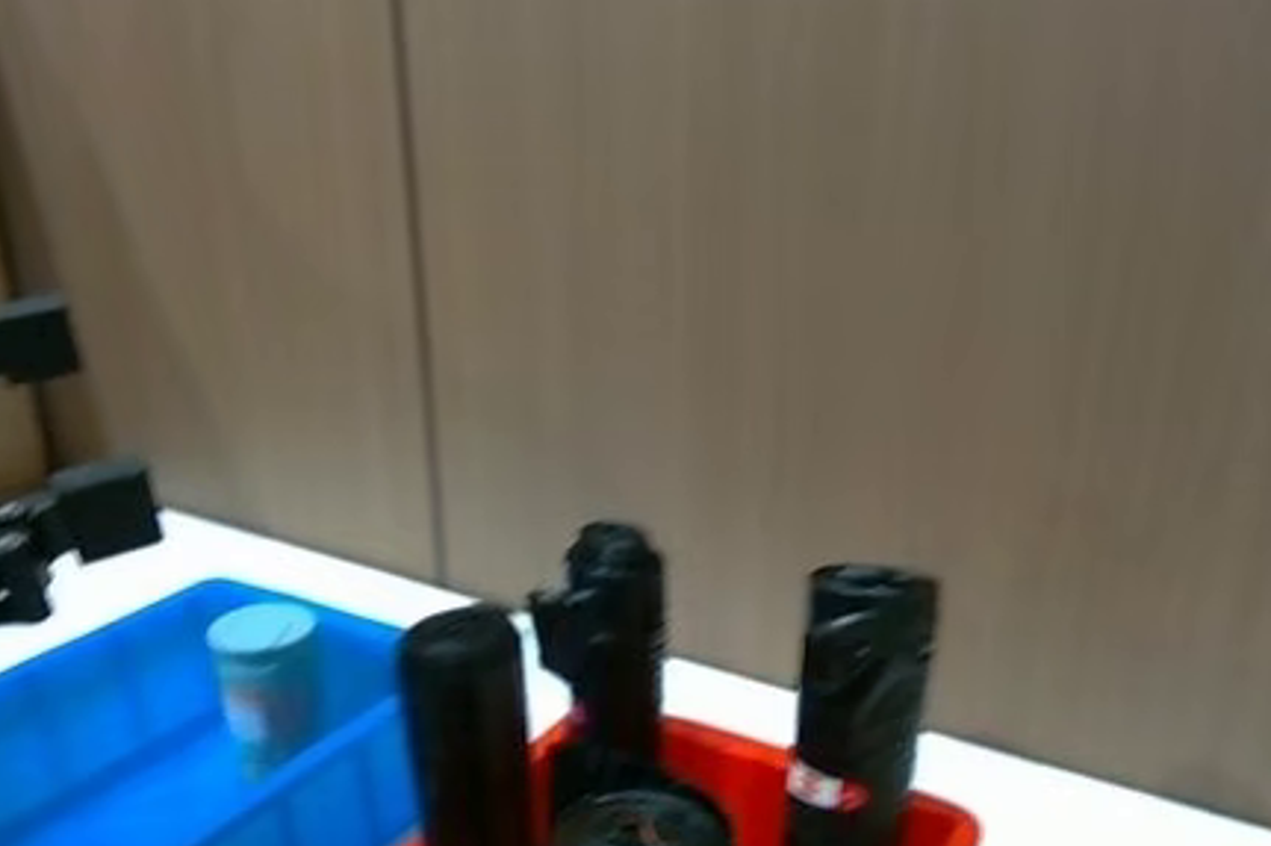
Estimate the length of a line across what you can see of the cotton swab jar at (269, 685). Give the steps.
True span ≈ 4.4 cm
Edge pixels: (222, 696), (320, 674)
Span in the image = √((320 - 222)² + (696 - 674)²) = 100 px
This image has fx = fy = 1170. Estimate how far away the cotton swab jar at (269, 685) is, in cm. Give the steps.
Depth = focal length · true span / span in the image = 1170 · 4.4 / 100 = 51.5 cm
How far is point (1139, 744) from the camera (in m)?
0.560
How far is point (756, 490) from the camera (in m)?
0.619
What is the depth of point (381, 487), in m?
0.763
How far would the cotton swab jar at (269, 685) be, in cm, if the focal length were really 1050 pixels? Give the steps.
Depth = focal length · true span / span in the image = 1050 · 4.4 / 100 = 46.2 cm
